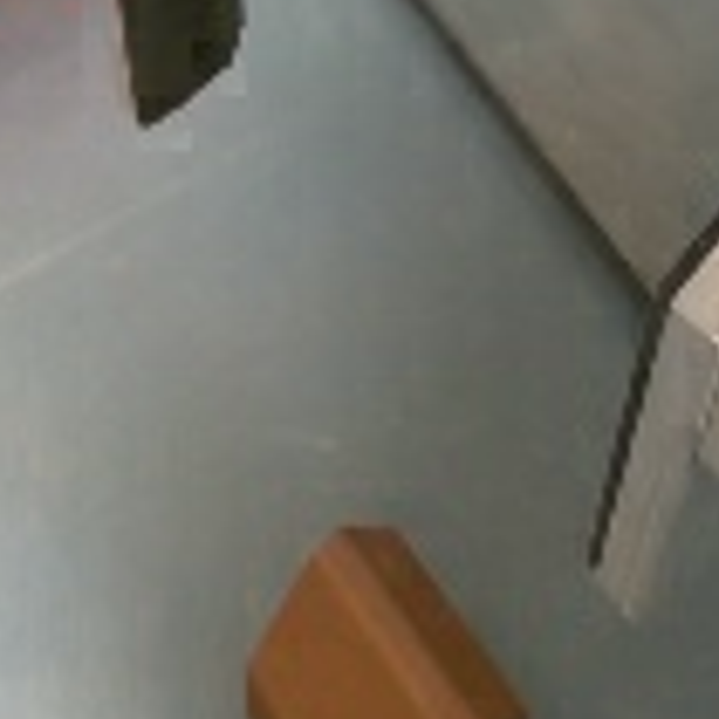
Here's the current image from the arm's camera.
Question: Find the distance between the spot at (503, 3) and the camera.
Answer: Depth: 31.2 centimeters.

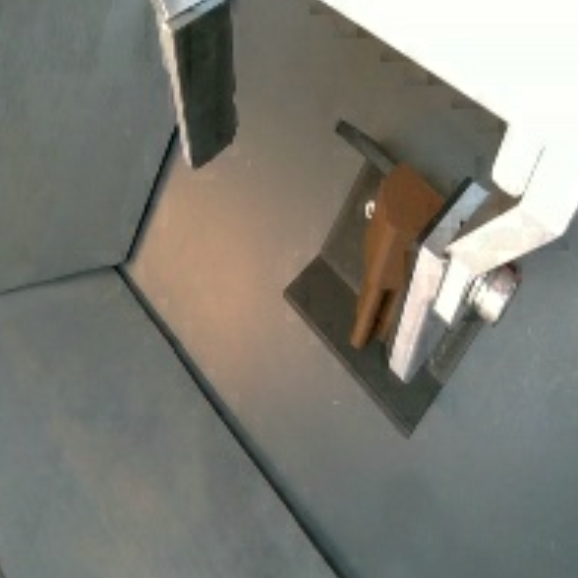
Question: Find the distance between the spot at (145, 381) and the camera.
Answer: Depth: 43.0 centimeters.

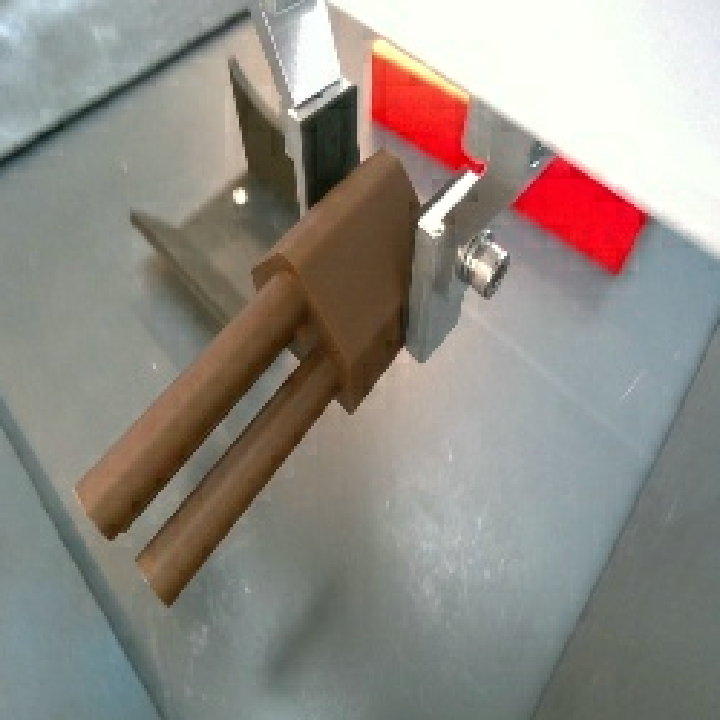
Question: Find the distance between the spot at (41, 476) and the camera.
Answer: Depth: 26.1 centimeters.

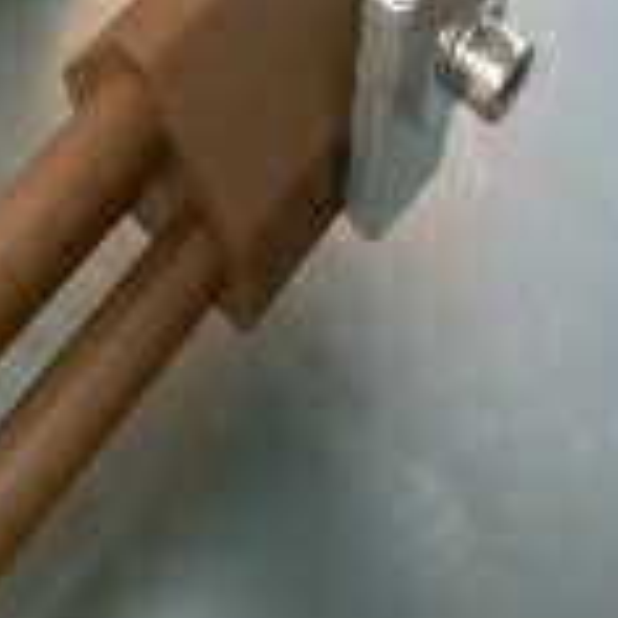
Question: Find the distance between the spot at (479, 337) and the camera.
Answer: Depth: 17.8 centimeters.

